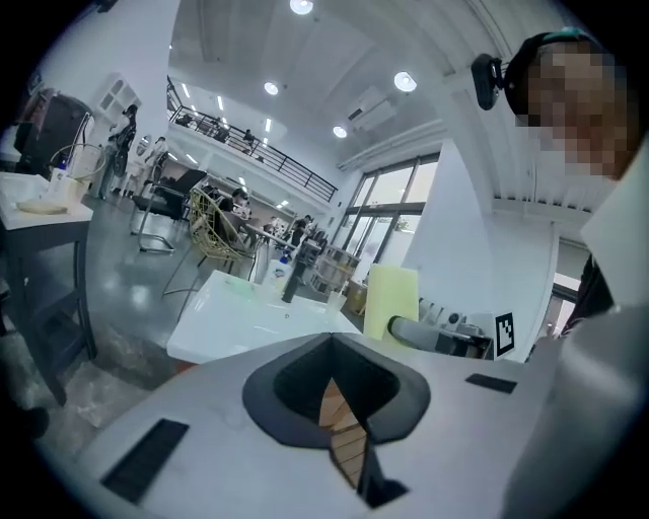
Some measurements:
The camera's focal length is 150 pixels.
**Does the camera see the spot at pixel (283, 199) from a shorter distance than the cloth @ (392, 299)?**
No

**What's nearer the camera in this picture, the spot at pixel (457, 191) or the spot at pixel (457, 291)?**
The spot at pixel (457, 291)

**what is distance between the cloth @ (392, 299) and the spot at pixel (369, 246)
A rough figure will do.**
14 feet

**quick check: the spot at pixel (446, 267) or the spot at pixel (369, 246) closer to cam?**
The spot at pixel (446, 267)

**Depth estimate for the spot at pixel (277, 174), please. A rough figure will do.**
17 feet

**Quick one: depth of the spot at pixel (340, 162)? A rough figure will do.**
20 feet

**For the log: distance between the spot at pixel (457, 191) and the spot at pixel (457, 291)? A rough figure will do.**
6 feet

